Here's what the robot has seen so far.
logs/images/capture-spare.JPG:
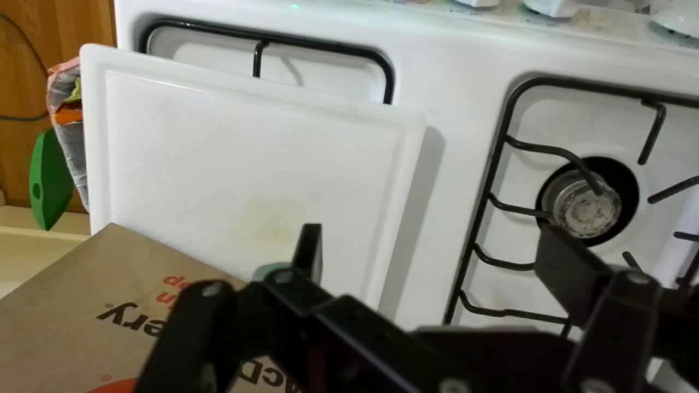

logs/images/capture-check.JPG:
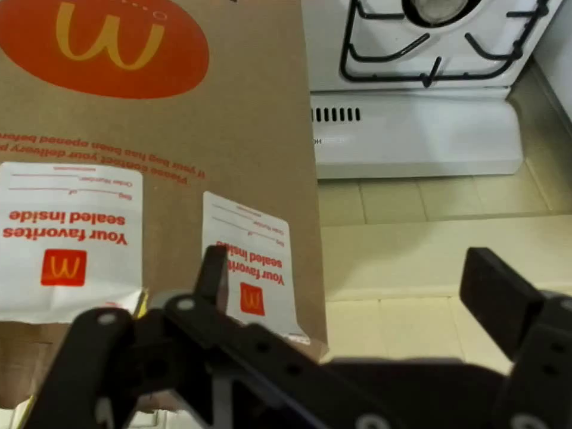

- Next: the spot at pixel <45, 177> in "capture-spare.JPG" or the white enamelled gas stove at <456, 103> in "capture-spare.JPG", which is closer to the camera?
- The white enamelled gas stove at <456, 103> in "capture-spare.JPG".
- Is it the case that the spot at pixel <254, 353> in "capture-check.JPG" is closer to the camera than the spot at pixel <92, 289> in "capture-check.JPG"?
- Yes.
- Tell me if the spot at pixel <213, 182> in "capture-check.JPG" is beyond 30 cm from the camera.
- No.
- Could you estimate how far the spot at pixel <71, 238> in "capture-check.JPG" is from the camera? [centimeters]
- 16.7 cm.
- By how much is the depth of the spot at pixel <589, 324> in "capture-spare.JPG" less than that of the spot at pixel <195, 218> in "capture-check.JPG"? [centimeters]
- 11.3 cm.
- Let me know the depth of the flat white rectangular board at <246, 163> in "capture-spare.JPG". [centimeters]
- 37.0 cm.
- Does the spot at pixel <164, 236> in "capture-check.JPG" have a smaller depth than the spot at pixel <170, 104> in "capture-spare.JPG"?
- Yes.
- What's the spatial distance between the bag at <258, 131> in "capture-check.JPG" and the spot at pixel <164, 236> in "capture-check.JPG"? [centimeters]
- 10.1 cm.
